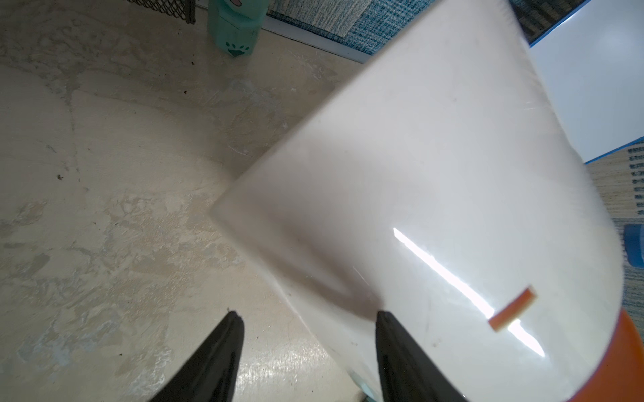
Question: Guess how far the surface at 401,138 is from the lens. Measure in m.
Answer: 0.082 m.

Question: Checking: how far is the surface at 440,92 from my camera right now? Measure in m.
Answer: 0.084 m.

Question: checking depth order, the surface at 314,21 or the surface at 430,373 nearer the camera?
Answer: The surface at 430,373.

Question: Give me the range from the camera to the surface at 397,178. Measure in m.
Answer: 0.083 m.

Question: How far into the scene is the surface at 489,250, counting from the camera? Measure in m.
Answer: 0.096 m.

Question: Camera-to-surface at 545,187 range? Measure in m.
Answer: 0.103 m.

Question: How far apart are the surface at 430,373 and the surface at 401,138 in real space, point to point? Measure in m.
Answer: 0.069 m.

